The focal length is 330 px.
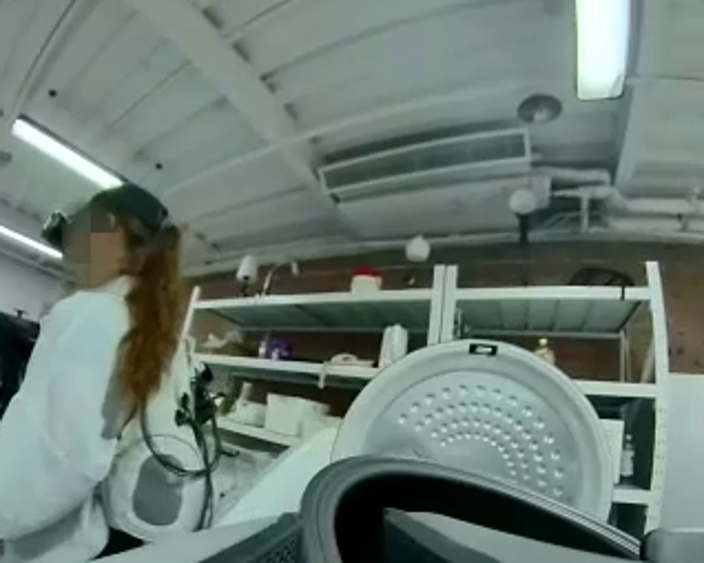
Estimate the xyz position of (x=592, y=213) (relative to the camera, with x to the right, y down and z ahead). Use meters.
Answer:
(1.487, -0.471, 1.882)

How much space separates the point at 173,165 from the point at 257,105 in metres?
1.153

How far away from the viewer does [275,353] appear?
6.958ft

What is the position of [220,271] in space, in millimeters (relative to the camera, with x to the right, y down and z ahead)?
(-1408, -137, 3473)

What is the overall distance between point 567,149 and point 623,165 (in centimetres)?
35.2

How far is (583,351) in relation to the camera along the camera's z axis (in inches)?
68.62

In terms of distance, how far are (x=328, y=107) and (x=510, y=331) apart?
1.729 metres

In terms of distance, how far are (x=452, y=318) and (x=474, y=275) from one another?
2.654 feet

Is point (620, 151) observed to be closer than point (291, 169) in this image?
Yes

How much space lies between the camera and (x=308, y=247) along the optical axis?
114.84 inches

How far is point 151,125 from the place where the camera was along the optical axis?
84.15 inches

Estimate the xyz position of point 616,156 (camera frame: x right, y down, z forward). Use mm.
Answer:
(1511, -780, 1662)

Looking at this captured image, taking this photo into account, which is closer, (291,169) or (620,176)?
(620,176)

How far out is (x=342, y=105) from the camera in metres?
1.923

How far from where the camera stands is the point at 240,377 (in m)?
2.625

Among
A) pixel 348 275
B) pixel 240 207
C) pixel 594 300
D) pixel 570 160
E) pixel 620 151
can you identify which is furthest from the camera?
pixel 240 207

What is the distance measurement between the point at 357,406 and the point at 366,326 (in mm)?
1975

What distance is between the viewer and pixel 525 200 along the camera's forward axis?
1717 mm

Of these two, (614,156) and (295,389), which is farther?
(295,389)

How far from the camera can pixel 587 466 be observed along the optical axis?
241 millimetres

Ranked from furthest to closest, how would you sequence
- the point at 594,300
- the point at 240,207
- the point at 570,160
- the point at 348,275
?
the point at 240,207 → the point at 348,275 → the point at 570,160 → the point at 594,300

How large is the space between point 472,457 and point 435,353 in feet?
0.355

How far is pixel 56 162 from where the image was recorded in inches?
96.19
